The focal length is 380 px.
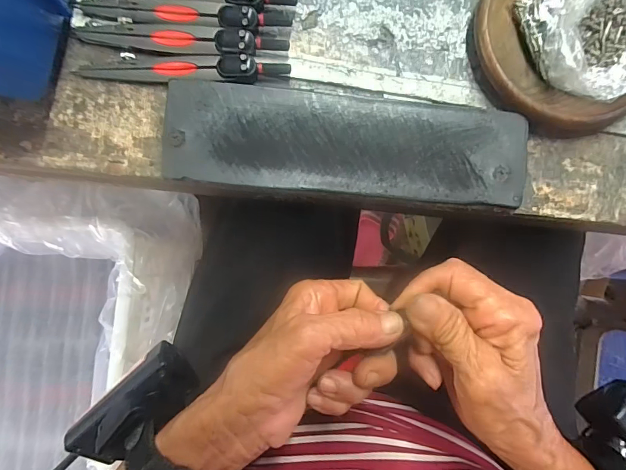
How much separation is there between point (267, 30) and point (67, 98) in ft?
0.421

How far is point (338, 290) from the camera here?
23.0 centimetres

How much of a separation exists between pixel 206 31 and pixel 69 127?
0.100 meters

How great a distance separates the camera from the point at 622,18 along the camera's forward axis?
22.5cm

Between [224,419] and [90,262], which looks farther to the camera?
[90,262]

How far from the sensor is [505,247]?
1.009 feet

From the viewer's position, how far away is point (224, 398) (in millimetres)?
184

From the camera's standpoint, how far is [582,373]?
0.779 meters

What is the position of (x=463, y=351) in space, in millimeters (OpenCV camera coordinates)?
(76, 59, 193)

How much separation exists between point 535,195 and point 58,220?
0.394 metres

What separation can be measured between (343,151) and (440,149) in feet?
0.191

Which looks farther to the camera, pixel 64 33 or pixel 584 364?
pixel 584 364

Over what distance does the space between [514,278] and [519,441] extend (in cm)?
14.6

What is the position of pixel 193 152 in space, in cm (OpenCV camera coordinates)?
(-6.9, -4.8, 22.0)

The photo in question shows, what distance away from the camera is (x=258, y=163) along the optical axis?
0.221 m

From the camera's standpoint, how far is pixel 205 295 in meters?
0.304

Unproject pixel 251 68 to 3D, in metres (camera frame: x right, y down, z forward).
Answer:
(-0.037, -0.100, 0.228)

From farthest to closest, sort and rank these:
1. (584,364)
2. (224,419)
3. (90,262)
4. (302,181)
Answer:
(584,364), (90,262), (302,181), (224,419)

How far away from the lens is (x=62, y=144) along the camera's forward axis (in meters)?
0.228

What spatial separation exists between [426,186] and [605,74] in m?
0.123

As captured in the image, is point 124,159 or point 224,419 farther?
point 124,159

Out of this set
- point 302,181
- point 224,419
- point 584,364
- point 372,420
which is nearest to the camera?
point 224,419

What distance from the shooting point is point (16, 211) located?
355 millimetres
